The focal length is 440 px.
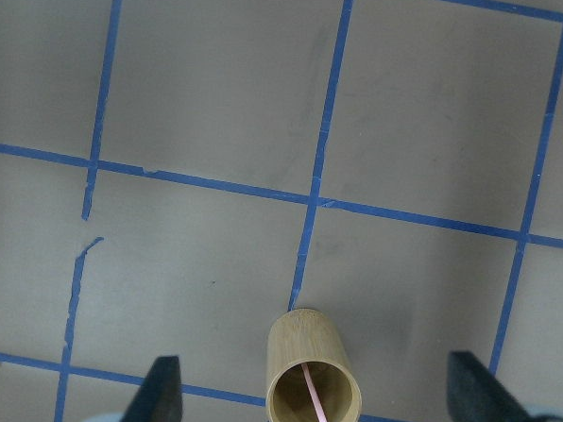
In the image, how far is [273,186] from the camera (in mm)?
480

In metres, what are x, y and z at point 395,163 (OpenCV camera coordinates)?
(0.125, -0.052, 0.477)

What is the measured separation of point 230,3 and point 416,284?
14.47 inches

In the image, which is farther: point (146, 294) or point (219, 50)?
point (146, 294)

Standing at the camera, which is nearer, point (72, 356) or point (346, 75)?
point (346, 75)

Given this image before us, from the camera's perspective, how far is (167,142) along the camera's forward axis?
476 millimetres

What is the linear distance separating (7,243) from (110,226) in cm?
12.0

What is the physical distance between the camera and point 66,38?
46.5cm

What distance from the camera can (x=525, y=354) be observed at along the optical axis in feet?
1.636

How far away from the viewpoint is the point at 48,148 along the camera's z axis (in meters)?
0.478

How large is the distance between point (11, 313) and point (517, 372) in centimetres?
58.1

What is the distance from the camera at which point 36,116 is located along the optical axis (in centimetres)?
47.5

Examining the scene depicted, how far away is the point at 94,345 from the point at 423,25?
50.8 cm

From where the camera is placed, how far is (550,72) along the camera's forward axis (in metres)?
0.464

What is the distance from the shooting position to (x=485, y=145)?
47.4 centimetres

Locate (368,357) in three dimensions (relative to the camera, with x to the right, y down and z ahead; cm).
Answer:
(9.9, 16.7, 50.0)

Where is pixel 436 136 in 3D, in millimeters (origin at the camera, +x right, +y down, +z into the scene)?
(169, -81, 473)

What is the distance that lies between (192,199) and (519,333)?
0.399 meters

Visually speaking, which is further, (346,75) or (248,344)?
(248,344)

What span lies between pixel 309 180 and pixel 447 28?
0.218 metres

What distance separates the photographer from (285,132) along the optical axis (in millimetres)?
474
